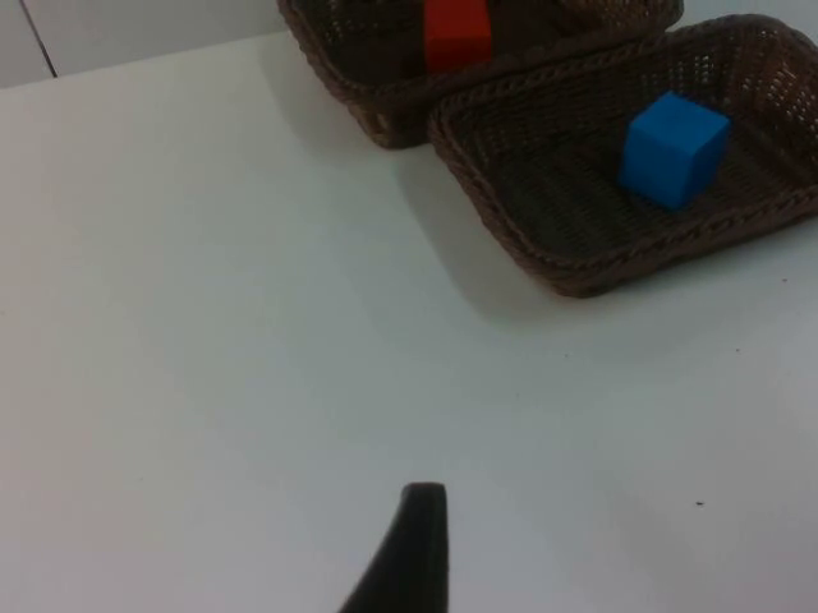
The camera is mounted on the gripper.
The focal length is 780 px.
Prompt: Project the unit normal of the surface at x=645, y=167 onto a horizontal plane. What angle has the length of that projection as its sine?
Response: roughly 89 degrees

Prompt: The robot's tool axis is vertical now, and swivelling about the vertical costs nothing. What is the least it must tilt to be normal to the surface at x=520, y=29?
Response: roughly 0 degrees

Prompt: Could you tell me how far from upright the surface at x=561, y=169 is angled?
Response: roughly 90 degrees

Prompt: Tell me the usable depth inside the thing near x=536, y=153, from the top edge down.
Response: roughly 2 inches

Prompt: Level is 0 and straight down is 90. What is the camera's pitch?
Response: roughly 49 degrees

